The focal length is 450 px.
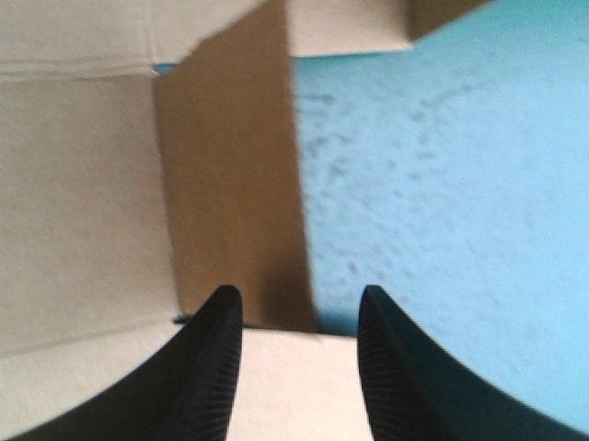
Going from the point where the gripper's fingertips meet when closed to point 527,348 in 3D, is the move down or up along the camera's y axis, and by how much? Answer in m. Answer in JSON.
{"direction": "down", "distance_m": 0.056}

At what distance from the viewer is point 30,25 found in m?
0.158

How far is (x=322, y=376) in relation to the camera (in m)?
0.223

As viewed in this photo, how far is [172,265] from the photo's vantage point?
0.190 m

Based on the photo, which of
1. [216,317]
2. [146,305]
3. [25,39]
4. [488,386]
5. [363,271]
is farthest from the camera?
[363,271]

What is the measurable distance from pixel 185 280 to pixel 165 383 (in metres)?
0.112

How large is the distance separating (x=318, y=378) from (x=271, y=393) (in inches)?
0.97

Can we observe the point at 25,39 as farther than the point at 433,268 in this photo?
No

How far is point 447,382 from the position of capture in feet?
0.248

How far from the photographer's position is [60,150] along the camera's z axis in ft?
0.548

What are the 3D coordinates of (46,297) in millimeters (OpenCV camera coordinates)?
(-93, 37, 173)

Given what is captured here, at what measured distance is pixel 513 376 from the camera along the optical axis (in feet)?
0.884

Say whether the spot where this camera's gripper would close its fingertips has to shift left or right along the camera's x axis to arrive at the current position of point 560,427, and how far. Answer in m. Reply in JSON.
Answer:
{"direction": "right", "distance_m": 0.035}

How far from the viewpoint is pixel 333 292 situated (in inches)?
8.68

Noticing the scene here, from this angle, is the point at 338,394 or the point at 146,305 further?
the point at 338,394

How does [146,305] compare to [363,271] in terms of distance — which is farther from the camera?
[363,271]

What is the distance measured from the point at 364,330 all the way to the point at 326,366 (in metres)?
0.124

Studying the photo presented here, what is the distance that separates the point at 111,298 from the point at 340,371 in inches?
4.55

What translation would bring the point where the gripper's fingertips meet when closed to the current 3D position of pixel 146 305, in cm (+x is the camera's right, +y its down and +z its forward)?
(-6.1, 1.2, 6.5)

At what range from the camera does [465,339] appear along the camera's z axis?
0.254 meters

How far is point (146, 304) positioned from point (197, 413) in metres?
0.123

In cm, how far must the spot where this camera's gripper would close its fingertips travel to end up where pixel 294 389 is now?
11.3

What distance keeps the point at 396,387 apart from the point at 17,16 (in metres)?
0.165

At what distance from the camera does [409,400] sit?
7.6 cm

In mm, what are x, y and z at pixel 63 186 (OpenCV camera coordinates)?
(-85, -5, 169)

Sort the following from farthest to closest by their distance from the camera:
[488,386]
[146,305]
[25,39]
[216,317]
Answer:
[146,305], [25,39], [216,317], [488,386]

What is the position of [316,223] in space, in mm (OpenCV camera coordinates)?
(11, 12, 212)
